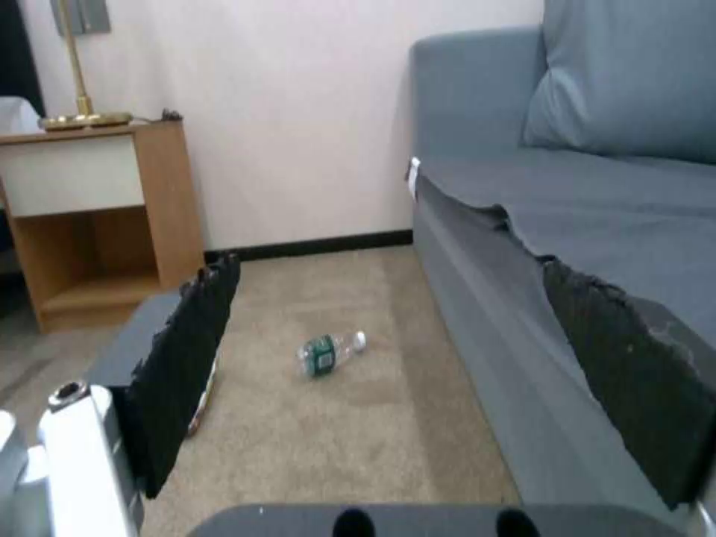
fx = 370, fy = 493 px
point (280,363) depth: 89.8 centimeters
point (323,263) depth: 139.8 centimeters
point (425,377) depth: 82.2 centimeters
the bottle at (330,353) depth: 84.4 centimeters
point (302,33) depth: 130.2 centimeters
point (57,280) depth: 113.8 centimeters
